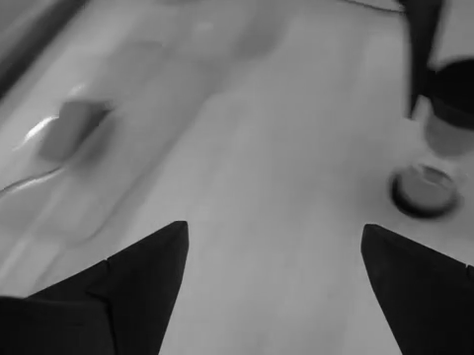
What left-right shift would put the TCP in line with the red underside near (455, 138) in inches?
right: 3.6
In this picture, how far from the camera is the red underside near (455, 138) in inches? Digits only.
5.9
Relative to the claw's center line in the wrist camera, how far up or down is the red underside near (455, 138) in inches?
up: 0.9
